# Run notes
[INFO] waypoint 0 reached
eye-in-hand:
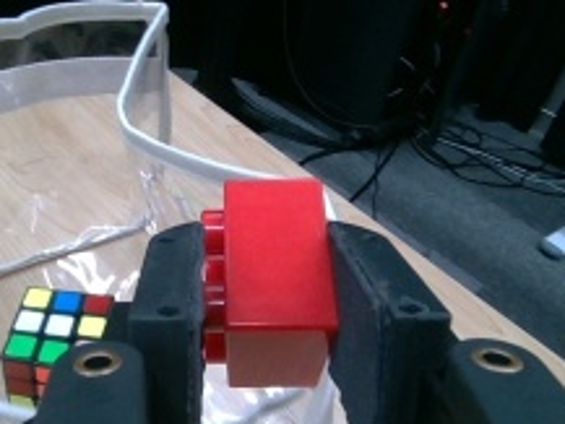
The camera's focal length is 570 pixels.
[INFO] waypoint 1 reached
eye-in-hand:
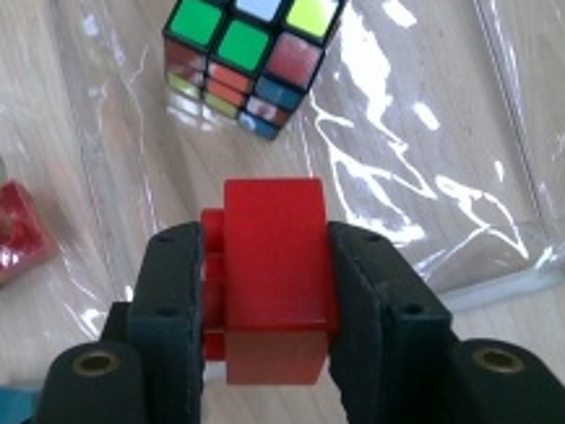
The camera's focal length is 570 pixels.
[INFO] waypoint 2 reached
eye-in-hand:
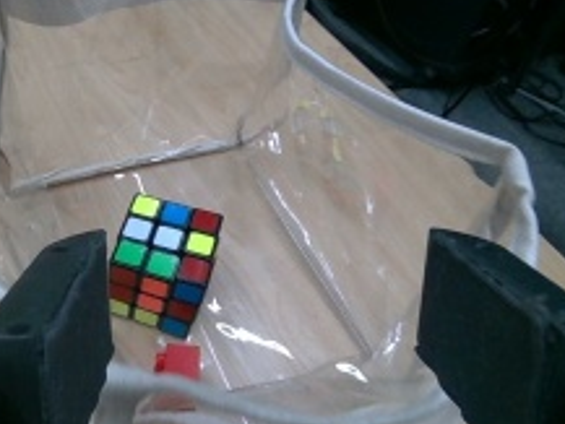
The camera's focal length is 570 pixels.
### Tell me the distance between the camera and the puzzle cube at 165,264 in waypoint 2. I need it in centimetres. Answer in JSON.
{"result_cm": 30.7}

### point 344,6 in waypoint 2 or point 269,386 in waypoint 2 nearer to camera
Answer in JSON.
{"result": "point 269,386 in waypoint 2"}

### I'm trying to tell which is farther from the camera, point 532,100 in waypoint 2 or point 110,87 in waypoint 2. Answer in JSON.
{"result": "point 532,100 in waypoint 2"}

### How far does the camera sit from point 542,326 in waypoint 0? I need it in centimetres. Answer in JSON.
{"result_cm": 146.2}

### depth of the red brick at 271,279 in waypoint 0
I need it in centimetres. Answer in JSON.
{"result_cm": 9.8}

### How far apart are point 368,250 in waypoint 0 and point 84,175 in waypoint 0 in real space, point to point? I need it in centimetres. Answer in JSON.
{"result_cm": 47.1}

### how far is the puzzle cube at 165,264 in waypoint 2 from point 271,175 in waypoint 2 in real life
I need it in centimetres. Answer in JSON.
{"result_cm": 17.1}

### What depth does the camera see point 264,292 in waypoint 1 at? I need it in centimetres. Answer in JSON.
{"result_cm": 9.8}

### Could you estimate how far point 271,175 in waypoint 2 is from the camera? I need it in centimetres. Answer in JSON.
{"result_cm": 45.9}

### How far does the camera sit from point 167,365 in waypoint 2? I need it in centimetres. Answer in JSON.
{"result_cm": 29.7}

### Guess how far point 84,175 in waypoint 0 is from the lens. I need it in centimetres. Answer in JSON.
{"result_cm": 51.8}

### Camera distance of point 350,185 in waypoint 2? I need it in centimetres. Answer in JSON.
{"result_cm": 47.7}

